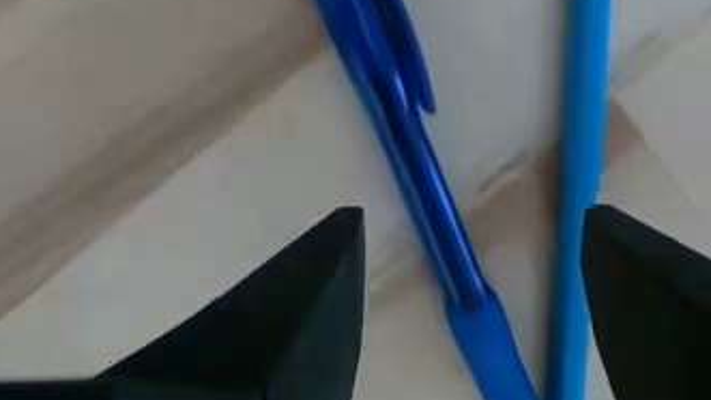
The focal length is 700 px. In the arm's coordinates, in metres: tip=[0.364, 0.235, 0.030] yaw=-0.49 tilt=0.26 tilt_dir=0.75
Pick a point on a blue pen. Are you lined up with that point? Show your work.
Blue pen: at (400, 125)
Where the gripper would land: (456, 189)
Gap right in the picture ~ -0.011 m
Gap up in the picture ~ 0.014 m
Picture right, in the arm's axes = (cos(yaw), sin(yaw)) = (cos(-0.49), sin(-0.49)) = (0.882, -0.471)
Picture up, in the arm's axes = (-sin(yaw), cos(yaw)) = (0.471, 0.882)
Move = gap right * picture right + gap up * picture up = -0.011 * (0.882, -0.471) + 0.014 * (0.471, 0.882) = (-0.003, 0.018) m
Target = tip + move = (0.364, 0.235) + (-0.003, 0.018) = (0.361, 0.253) m
Distance to move = sqrt((-0.003)**2 + 0.018**2) = 0.018 m
Lined up (within 0.02 m)? 0.018 < 0.02, so yes
